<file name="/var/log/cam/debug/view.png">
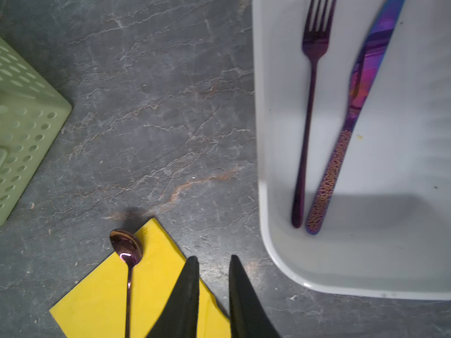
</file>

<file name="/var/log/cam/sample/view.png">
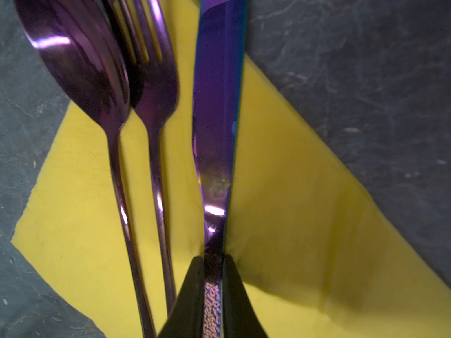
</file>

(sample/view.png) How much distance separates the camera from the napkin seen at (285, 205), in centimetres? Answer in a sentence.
The picture puts the napkin seen at (285, 205) at a depth of 8.0 centimeters.
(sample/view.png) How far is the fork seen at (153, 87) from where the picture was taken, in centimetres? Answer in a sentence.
Looking through the camera, the fork seen at (153, 87) is about 7.5 centimeters away.
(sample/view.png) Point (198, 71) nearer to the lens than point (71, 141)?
yes
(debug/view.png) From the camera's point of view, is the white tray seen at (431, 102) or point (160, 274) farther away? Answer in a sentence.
Of point (160, 274) and the white tray seen at (431, 102), the more distant from the viewpoint is point (160, 274).
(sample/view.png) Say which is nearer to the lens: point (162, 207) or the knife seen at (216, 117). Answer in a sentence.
In the comparison between point (162, 207) and the knife seen at (216, 117), the closer to the camera is the knife seen at (216, 117).
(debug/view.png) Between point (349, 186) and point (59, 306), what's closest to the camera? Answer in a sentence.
Of point (59, 306) and point (349, 186), the one nearer the lens is point (349, 186).
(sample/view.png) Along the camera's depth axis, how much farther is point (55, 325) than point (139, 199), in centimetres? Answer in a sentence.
The front-to-back separation from point (139, 199) back to point (55, 325) is 7.5 centimeters.
